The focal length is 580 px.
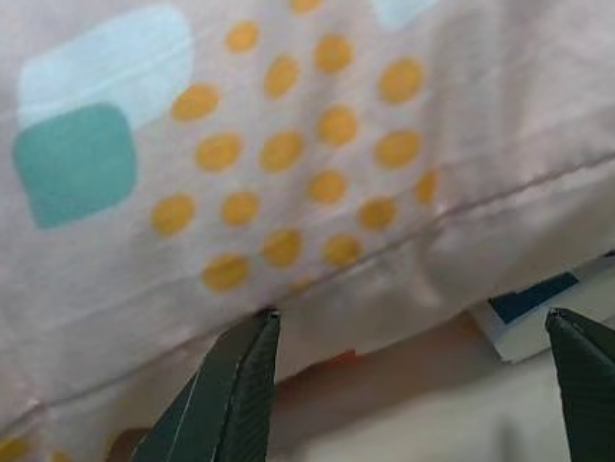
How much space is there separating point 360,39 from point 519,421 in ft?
0.38

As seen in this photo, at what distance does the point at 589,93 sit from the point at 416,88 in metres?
0.03

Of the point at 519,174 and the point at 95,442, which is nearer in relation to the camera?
the point at 519,174

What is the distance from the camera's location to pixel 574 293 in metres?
0.14

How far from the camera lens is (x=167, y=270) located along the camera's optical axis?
0.11 m

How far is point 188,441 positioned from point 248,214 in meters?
0.04

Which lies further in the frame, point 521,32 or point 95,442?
point 95,442

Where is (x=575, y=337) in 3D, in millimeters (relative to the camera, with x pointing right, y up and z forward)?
(46, -18, 95)

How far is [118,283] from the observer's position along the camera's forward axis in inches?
4.36

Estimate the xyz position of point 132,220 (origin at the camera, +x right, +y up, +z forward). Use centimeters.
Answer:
(-3.2, 0.2, 11.0)

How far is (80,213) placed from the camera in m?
0.11

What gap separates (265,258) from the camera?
0.11 meters

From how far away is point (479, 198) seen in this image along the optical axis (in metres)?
0.11

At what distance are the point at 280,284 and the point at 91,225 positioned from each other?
0.119ft

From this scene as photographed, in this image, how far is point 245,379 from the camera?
0.09 metres

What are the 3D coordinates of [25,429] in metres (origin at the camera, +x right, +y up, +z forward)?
(-0.057, -0.040, 0.121)

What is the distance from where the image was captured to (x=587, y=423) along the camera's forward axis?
8.9cm

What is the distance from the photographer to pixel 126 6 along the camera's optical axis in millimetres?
113

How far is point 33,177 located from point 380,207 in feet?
0.21

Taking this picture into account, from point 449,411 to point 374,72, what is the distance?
10.1 centimetres
